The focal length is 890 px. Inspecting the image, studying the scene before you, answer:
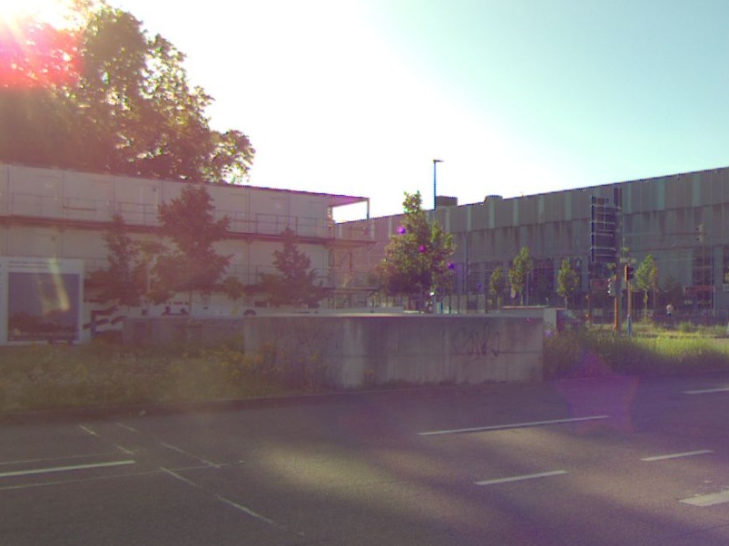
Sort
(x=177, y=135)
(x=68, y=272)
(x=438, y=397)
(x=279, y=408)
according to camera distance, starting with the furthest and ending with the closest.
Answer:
(x=177, y=135), (x=68, y=272), (x=438, y=397), (x=279, y=408)

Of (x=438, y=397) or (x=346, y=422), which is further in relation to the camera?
(x=438, y=397)

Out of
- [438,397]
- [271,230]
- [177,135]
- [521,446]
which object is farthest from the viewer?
[177,135]

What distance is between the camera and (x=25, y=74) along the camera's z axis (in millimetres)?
54517

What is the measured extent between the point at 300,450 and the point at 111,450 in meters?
1.71

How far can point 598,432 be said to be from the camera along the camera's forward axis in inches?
376

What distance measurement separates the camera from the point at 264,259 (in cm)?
5330

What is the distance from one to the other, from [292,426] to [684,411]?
5.06 metres

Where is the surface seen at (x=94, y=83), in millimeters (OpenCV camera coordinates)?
(-15174, -10441, 54827)

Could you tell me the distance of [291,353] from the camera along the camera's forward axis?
14.6 metres

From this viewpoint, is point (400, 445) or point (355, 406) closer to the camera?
point (400, 445)

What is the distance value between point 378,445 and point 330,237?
4682cm

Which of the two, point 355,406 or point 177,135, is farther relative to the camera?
point 177,135

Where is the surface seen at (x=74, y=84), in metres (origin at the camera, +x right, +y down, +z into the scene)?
(-16.44, -10.47, 55.45)

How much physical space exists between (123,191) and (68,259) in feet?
16.7

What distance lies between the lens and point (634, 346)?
53.9 feet

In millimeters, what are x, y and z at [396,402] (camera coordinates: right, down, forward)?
(453, 1670, 12047)

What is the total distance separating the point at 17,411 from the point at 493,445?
222 inches

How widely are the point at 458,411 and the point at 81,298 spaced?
38.3 meters

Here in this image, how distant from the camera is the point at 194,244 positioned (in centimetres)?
2972

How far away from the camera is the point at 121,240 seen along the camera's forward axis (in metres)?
45.6

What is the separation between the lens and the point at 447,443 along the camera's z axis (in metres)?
8.87

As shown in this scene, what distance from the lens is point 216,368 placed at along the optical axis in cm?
1364
